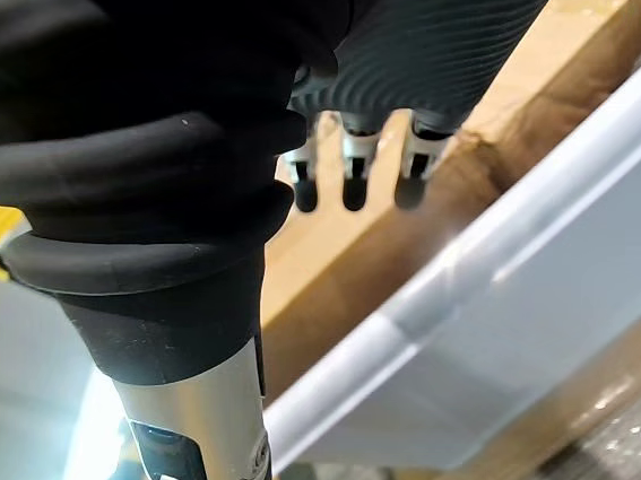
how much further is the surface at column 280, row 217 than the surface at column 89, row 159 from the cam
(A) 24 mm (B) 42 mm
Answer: A
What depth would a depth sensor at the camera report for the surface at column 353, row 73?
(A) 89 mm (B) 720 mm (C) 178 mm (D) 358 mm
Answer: A
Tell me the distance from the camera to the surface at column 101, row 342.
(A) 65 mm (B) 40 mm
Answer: A
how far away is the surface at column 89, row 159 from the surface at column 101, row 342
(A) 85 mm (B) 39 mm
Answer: B
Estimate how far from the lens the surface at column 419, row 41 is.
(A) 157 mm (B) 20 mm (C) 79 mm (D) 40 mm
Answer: C
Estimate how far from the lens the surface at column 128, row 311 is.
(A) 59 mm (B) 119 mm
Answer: A
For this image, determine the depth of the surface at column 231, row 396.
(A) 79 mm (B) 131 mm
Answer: A
